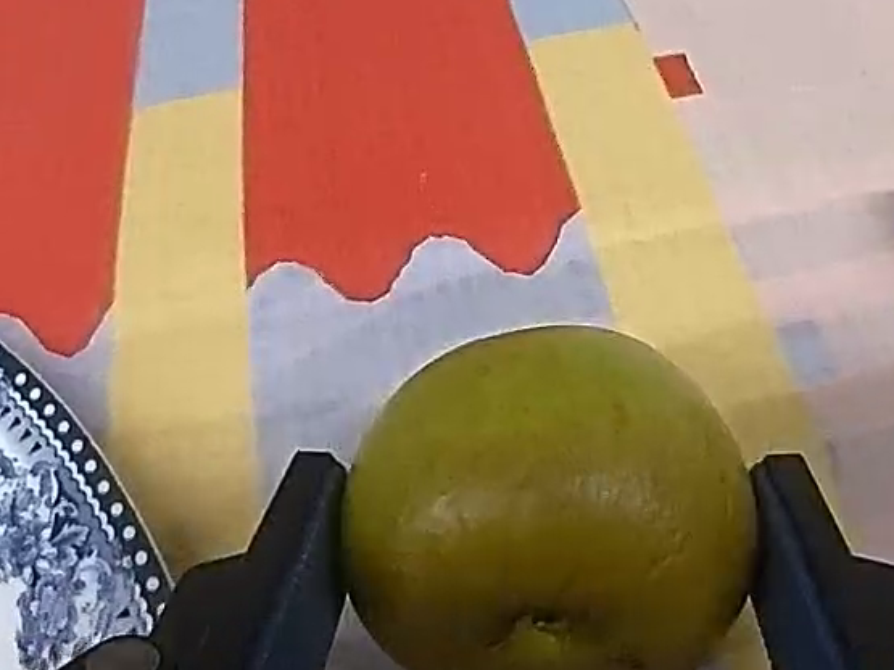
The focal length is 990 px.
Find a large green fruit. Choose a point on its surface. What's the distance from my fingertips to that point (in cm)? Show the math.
Where the fingertips would meet: at (544, 484), depth ≈ 13.1 cm
Large green fruit: at (551, 517), depth ≈ 9.4 cm
Ahead = object depth - fingertip depth = 9.4 - 13.1 = -3.7 cm
Right of the fingertips ≈ 0.1 cm
Down from the fingertips ≈ -0.6 cm
Straight-line distance = √(ahead² + right² + down²) = √((-3.7)² + 0.1² + (-0.6)²) = 3.7 cm
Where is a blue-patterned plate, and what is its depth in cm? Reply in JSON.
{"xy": [28, 501], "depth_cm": 12.7}
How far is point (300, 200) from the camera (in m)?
0.18
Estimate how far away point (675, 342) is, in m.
0.16
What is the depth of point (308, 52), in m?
0.21
